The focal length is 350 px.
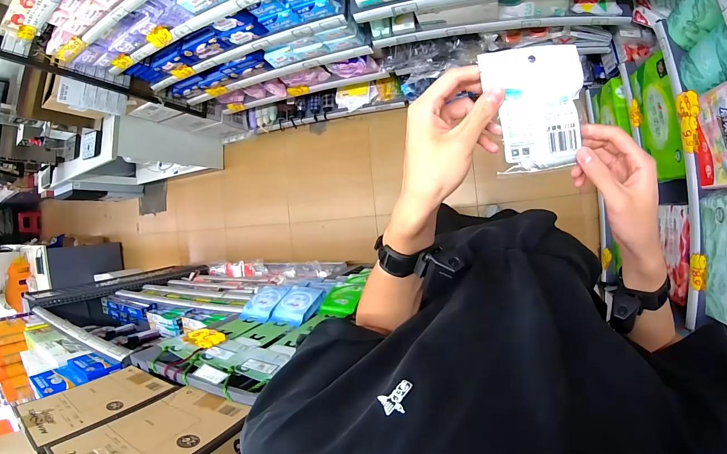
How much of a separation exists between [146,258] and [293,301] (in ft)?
7.066

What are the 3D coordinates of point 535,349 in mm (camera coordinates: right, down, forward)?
(162, 123, 291)

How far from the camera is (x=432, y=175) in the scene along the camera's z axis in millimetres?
304

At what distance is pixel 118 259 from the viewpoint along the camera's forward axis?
2303mm

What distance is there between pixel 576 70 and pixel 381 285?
313 millimetres

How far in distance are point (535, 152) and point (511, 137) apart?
1.08 inches

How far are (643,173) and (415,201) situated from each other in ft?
0.734

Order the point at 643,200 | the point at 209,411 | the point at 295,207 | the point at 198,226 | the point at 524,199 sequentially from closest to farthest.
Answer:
the point at 643,200
the point at 209,411
the point at 524,199
the point at 295,207
the point at 198,226

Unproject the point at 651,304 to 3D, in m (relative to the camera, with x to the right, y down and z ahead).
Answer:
(0.324, 0.100, 0.288)

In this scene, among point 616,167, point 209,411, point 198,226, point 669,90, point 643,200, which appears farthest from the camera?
point 198,226

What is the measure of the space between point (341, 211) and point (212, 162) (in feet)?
2.989

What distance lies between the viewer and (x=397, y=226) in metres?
0.346

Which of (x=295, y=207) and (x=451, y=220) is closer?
(x=451, y=220)

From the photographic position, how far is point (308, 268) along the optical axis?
5.462 ft

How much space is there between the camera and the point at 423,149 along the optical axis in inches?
11.84

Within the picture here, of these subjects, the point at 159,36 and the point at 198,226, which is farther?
the point at 198,226

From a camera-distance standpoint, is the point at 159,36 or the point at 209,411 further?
the point at 159,36

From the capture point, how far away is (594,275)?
1.717ft

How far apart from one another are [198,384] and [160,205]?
7.045ft

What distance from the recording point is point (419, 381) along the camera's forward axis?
0.930 ft

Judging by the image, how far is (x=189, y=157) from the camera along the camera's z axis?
5.986 ft

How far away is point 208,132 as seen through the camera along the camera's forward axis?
1770 mm

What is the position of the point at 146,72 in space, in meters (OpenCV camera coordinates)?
(-0.842, -0.545, 1.020)
